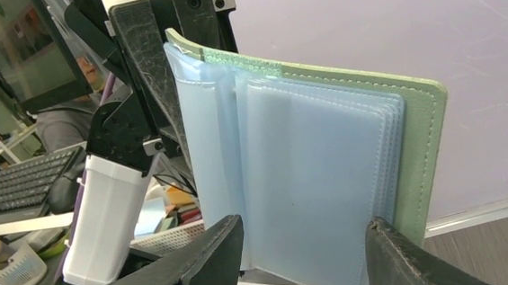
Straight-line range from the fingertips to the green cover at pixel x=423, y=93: 0.065 metres.
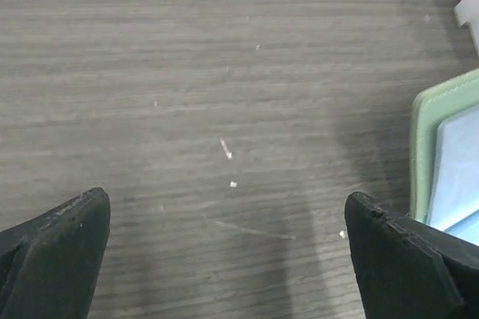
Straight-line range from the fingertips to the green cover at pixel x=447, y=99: 0.093 metres.
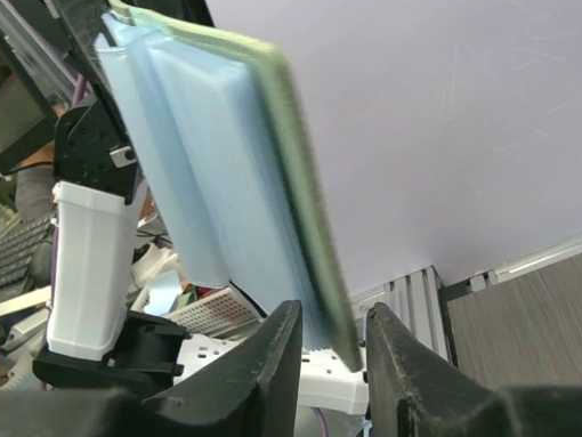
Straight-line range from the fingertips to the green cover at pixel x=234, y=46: 0.080 metres.
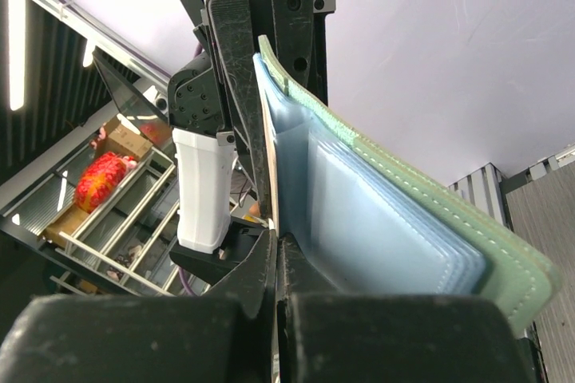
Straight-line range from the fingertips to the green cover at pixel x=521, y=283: 0.095 metres.
